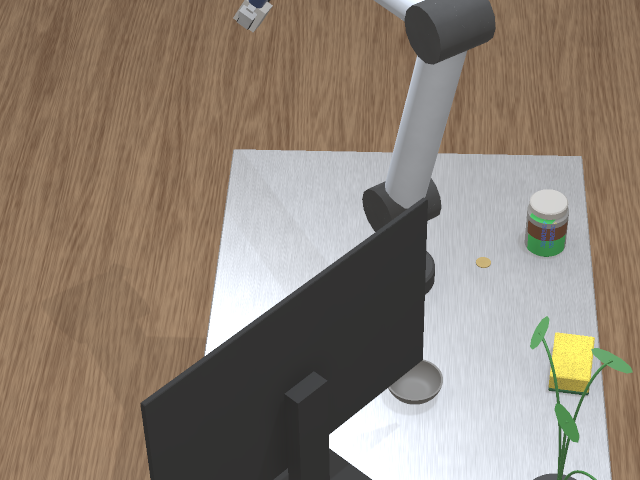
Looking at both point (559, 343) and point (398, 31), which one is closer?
point (559, 343)

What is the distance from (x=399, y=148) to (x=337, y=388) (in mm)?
406

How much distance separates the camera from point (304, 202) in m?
2.914

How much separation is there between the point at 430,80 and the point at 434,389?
0.494 meters

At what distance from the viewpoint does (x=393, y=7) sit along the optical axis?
2.381 m

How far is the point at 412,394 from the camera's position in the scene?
258.0 cm

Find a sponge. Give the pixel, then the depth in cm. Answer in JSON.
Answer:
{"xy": [572, 363], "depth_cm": 257.8}

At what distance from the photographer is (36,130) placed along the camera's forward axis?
406.3 centimetres

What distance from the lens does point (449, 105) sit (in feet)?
7.975

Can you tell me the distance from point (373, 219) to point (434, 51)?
1.429 feet

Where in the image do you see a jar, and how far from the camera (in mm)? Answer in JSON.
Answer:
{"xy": [547, 223], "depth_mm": 2746}

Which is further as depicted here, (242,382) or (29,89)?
(29,89)

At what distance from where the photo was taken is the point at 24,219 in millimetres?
3829

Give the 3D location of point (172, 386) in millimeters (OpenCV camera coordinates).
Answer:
(-175, 174, 2017)

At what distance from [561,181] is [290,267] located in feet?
1.672

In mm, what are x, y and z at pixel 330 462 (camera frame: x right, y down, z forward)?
(15, 324, 2477)

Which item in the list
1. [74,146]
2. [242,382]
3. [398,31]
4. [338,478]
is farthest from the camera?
[398,31]

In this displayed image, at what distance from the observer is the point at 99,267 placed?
370.9 cm

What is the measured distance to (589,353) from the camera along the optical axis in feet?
8.507
